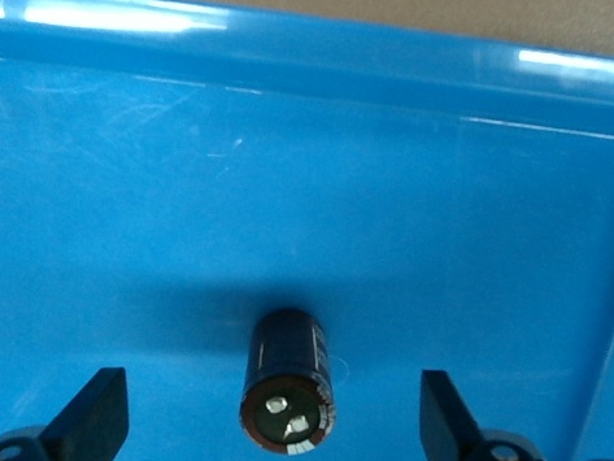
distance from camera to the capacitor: 15.7 cm
